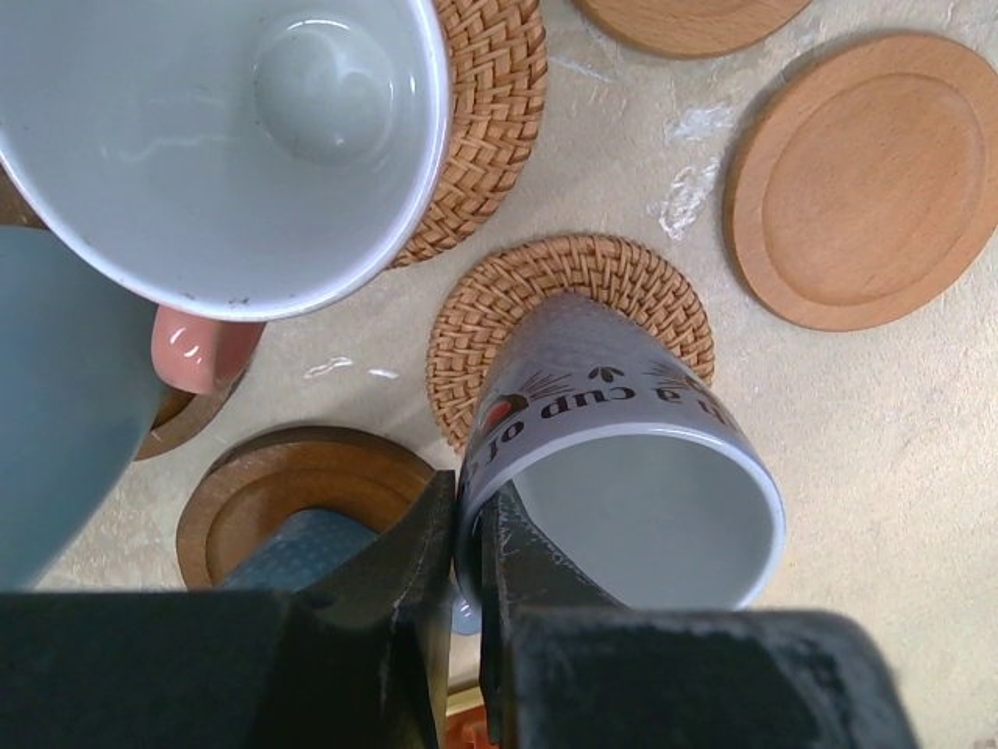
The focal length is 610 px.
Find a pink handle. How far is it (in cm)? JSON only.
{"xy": [198, 354], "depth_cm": 12.3}
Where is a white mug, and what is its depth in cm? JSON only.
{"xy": [629, 464], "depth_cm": 17.4}
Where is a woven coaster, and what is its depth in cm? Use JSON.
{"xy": [615, 272], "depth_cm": 19.6}
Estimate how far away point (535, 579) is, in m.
0.080
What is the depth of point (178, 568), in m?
0.241
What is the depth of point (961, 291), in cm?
21.1
